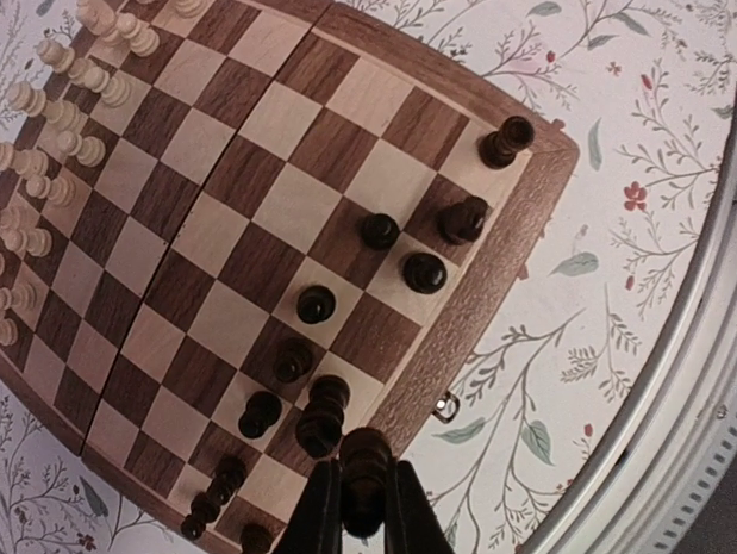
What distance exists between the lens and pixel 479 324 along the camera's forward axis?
0.575 ft

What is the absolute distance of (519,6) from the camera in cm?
19.4

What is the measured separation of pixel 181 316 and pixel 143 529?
0.17 m

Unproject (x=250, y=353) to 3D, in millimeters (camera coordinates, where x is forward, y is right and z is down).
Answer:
(176, -53, 34)

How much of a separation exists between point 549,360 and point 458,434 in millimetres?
62

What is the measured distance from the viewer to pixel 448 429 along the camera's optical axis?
201mm

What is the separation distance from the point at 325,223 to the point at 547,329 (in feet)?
0.41

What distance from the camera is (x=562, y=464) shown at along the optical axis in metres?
0.20

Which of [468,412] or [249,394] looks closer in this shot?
[249,394]

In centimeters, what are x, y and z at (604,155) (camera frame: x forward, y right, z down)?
(19.6, 13.3, -6.8)

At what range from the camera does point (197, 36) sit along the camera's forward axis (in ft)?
0.56

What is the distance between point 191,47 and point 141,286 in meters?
0.12

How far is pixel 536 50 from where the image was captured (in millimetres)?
195

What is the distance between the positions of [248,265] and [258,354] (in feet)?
0.13

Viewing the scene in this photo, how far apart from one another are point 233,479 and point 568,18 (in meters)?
0.32

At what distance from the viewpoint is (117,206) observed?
17.4 cm

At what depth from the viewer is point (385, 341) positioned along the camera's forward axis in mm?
176

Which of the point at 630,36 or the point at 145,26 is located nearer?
the point at 145,26

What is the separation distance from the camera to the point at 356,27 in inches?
6.70

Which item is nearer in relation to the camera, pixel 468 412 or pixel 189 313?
pixel 189 313

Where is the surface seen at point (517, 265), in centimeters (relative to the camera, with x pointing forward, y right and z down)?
(17.5, 6.7, -0.5)
